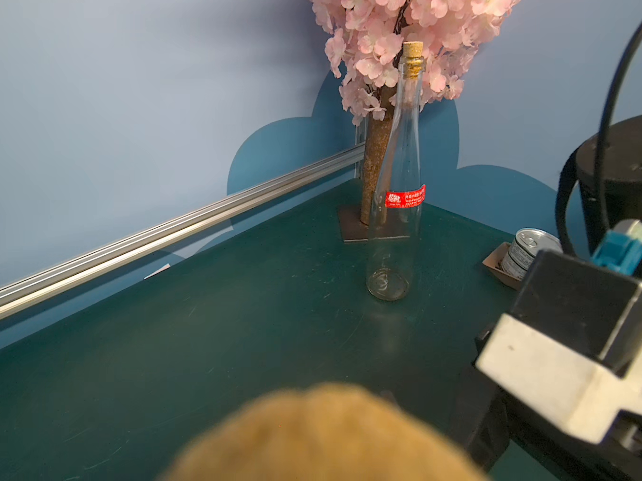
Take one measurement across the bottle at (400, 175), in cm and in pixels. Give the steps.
Actual size ~ 33.8 cm
Endpoints: (385, 299), (417, 41)
Size in the image = sqrt((417 - 385)**2 + (299 - 41)**2) = 260 px
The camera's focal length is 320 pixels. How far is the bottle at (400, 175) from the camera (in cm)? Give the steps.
Depth = focal length * actual size / size in the image = 320 * 33.8 / 260 = 41.6 cm
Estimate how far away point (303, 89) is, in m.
0.703
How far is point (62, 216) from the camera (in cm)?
47.0
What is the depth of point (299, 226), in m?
0.686
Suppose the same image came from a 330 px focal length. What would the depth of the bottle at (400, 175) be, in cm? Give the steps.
Depth = focal length * actual size / size in the image = 330 * 33.8 / 260 = 42.9 cm
